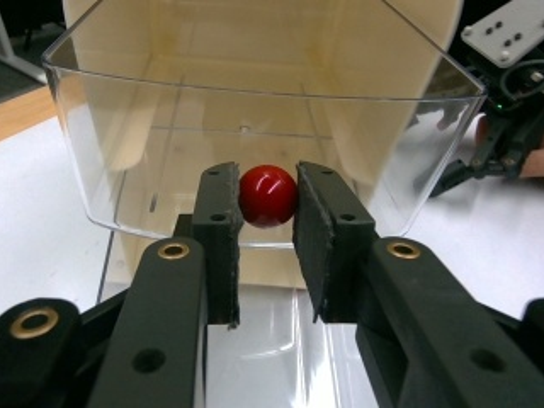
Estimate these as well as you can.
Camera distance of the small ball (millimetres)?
102 mm
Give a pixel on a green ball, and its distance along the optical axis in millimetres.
No green ball visible
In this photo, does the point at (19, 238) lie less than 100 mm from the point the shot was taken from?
Nope
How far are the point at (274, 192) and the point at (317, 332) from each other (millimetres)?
154 mm
